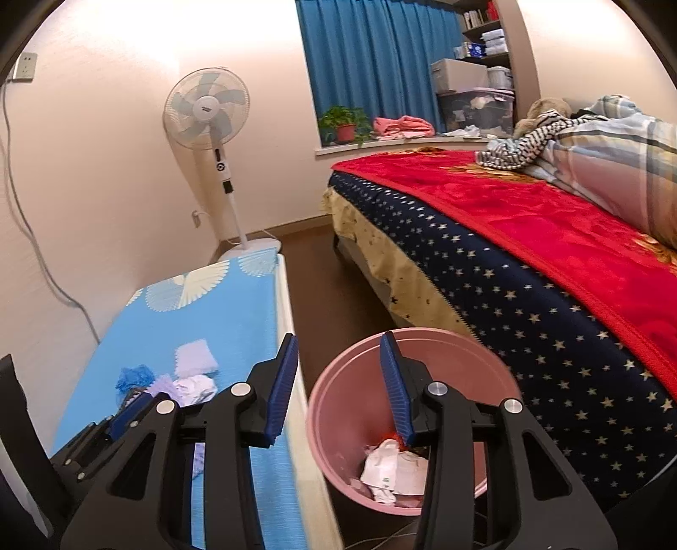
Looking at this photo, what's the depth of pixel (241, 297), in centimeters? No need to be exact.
Somewhere near 48 centimeters.
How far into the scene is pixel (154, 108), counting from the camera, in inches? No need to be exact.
It's 30 inches away.
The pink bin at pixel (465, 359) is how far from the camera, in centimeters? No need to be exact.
Its depth is about 32 centimeters.
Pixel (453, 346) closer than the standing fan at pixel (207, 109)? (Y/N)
Y.
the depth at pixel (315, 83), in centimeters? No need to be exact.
Roughly 171 centimeters.
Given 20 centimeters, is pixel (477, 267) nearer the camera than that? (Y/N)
N.
